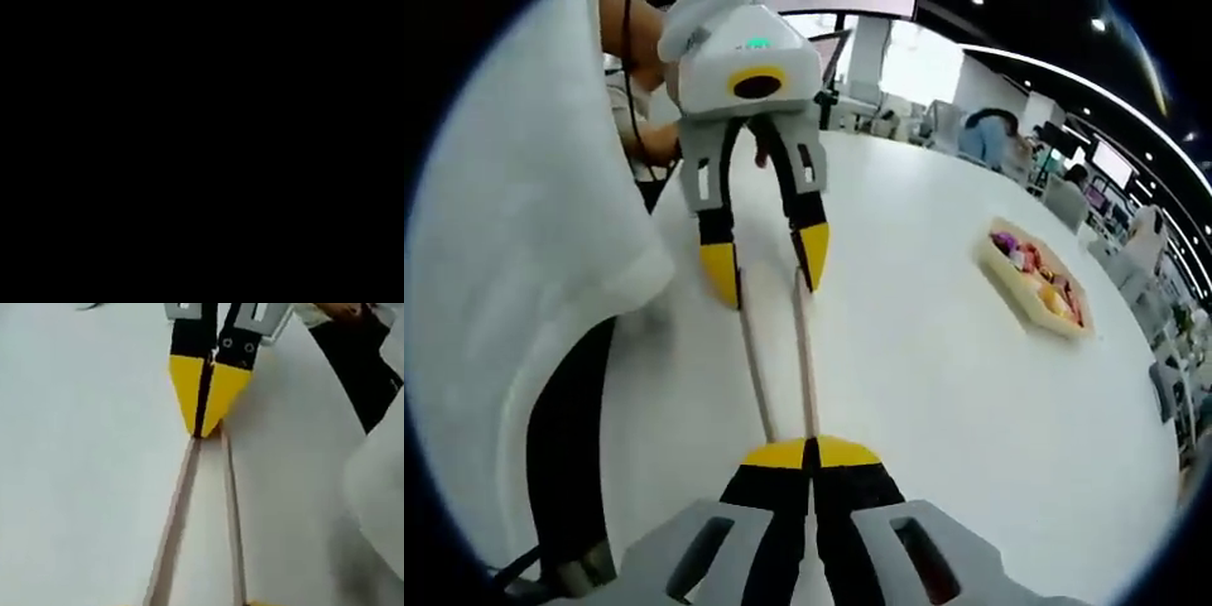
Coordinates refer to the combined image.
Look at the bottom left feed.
### Which is farther from the spot the photo was taken from, the white table at <19, 457> or point <44, 586>?
the white table at <19, 457>

### Which is farther from the spot the photo was taken from, point <353, 307> or point <250, 326>?
point <353, 307>

### Which is farther from the spot the photo was taken from, point <222, 593> or point <78, 490>?
point <78, 490>

### What's the distance to point <61, 602> from the camera position (m)?
roughly 0.120 meters

### dist the white table at <19, 457> to point <61, 602> (m)?
roughly 0.128 meters

### Looking at this photo, what's the depth of point <63, 551> (m)?
roughly 0.140 meters

### Let me check the distance from point <44, 586> to point <222, 593>. Answer in m.
roughly 0.099 meters

### How distant is point <63, 551> from point <353, 307> (m)?
roughly 1.011 meters

